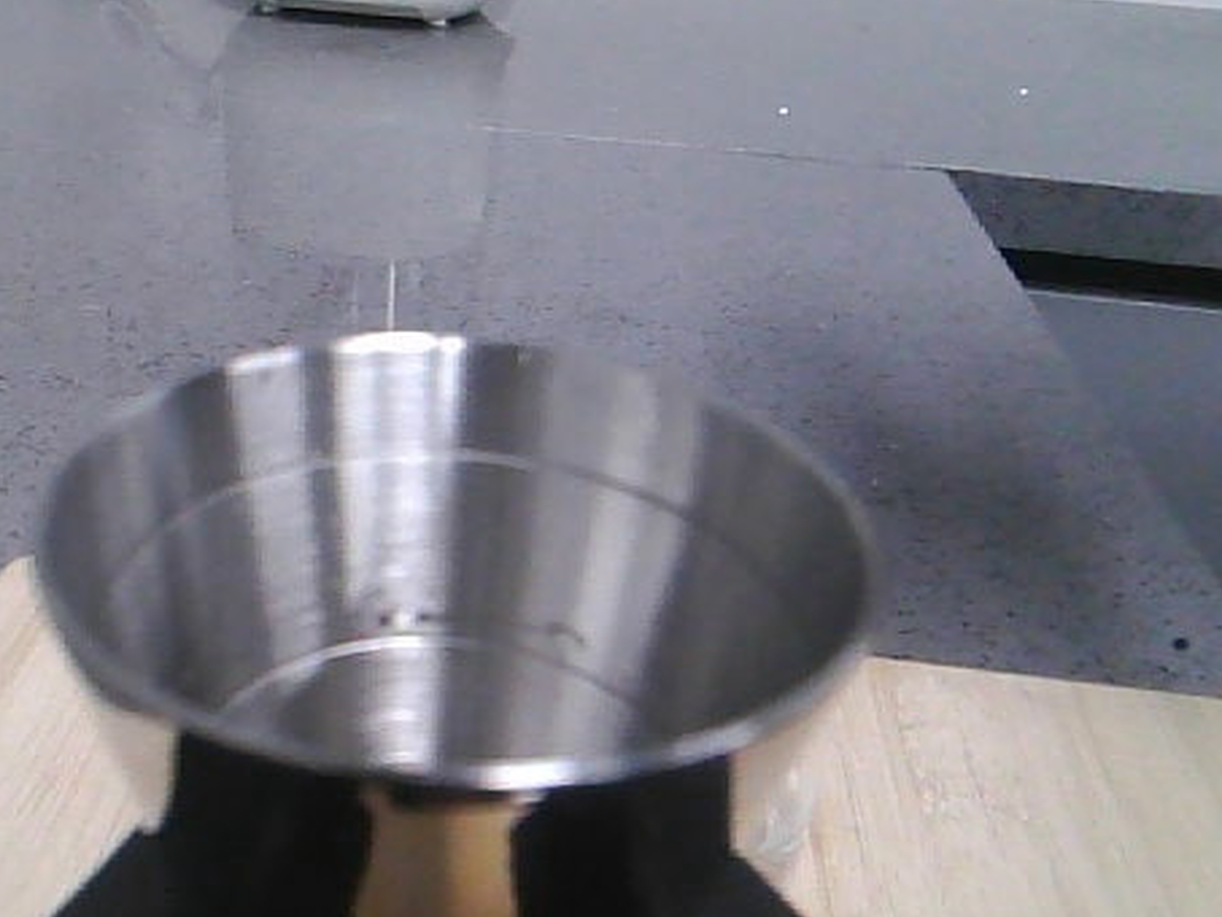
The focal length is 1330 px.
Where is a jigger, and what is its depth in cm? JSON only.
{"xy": [492, 624], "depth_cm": 9.8}
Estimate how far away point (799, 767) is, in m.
0.26
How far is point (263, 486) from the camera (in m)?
0.10
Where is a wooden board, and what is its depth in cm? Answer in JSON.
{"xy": [1050, 859], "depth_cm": 24.6}
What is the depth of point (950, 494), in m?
0.40
